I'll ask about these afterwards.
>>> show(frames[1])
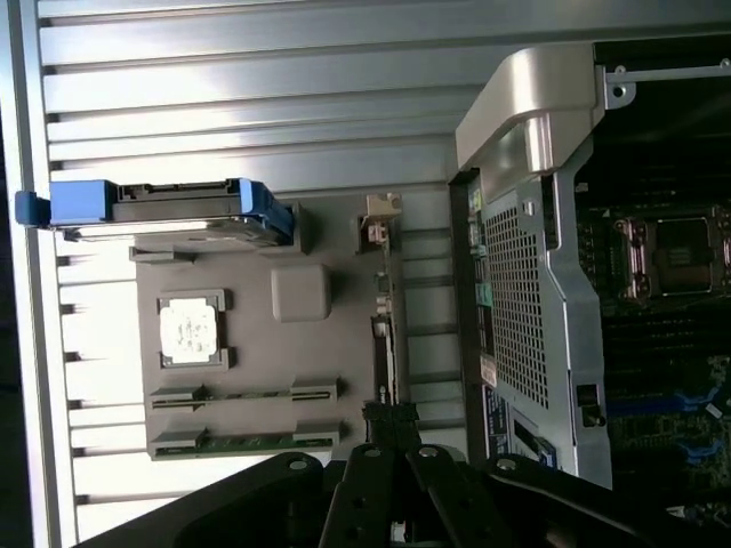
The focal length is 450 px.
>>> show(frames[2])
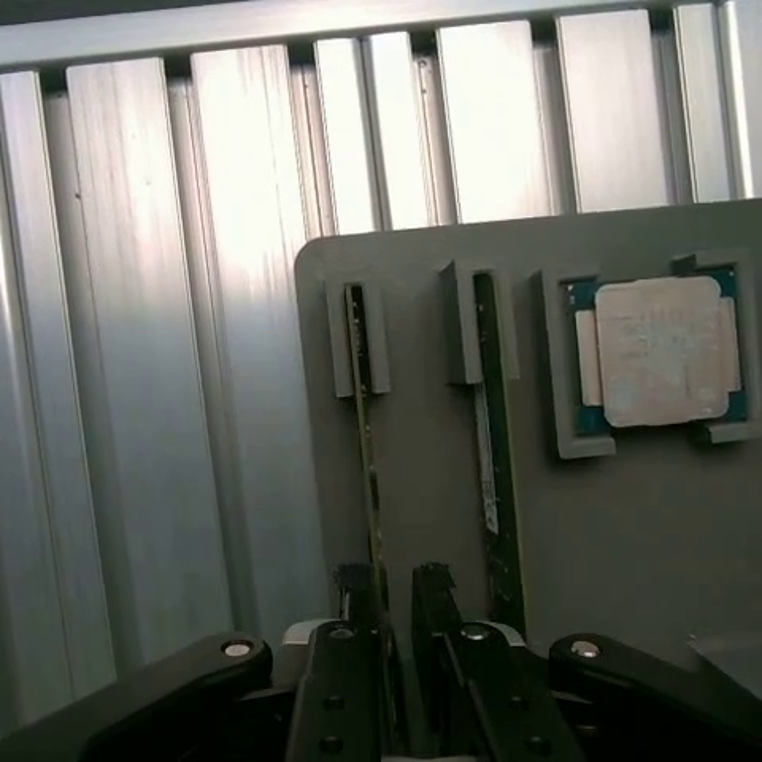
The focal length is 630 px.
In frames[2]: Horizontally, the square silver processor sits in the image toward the right.
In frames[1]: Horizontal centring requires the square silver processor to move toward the right.
